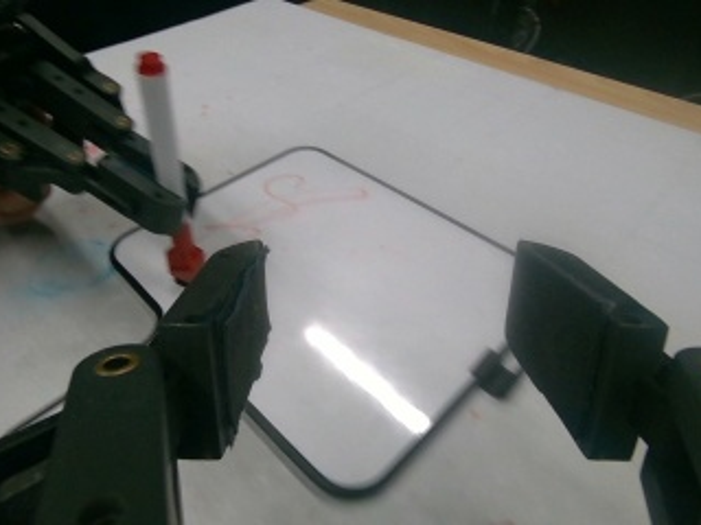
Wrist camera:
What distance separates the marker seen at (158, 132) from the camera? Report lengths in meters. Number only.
0.186

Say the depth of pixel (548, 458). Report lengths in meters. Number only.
0.185

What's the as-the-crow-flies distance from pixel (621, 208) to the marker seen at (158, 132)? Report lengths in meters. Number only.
0.269

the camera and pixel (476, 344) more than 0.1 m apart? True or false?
True.

